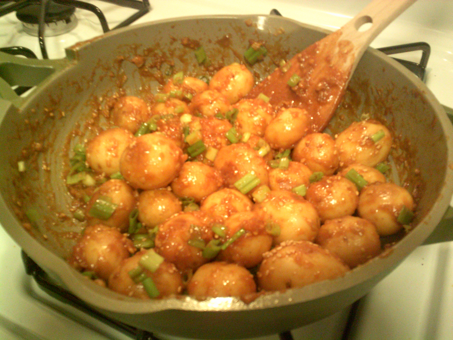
- How long is the baby potato at column 298, row 266 physically (centimeters)? Roughly is fine. Answer in JSON.
- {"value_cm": 5}
- closer one? the scallion piece at column 103, row 208 / the baby potato at column 298, row 266
Answer in JSON.
- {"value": "baby potato"}
